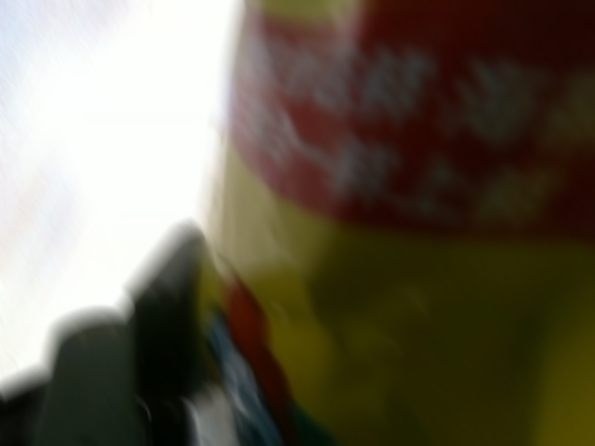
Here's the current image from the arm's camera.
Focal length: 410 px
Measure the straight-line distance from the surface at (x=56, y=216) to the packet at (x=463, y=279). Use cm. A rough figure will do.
About 21 centimetres.
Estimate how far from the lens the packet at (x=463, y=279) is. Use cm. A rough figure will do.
About 5 centimetres.
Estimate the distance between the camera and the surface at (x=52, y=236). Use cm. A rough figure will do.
About 21 centimetres.
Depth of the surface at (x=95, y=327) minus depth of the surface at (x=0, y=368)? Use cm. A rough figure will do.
About -14 centimetres.
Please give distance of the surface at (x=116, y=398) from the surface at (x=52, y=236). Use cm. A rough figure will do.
About 18 centimetres.
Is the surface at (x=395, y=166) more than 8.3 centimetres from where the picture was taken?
No.
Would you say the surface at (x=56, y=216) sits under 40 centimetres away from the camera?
Yes.
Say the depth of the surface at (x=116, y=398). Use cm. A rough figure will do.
About 6 centimetres.
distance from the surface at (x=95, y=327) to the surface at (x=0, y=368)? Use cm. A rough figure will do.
About 19 centimetres.
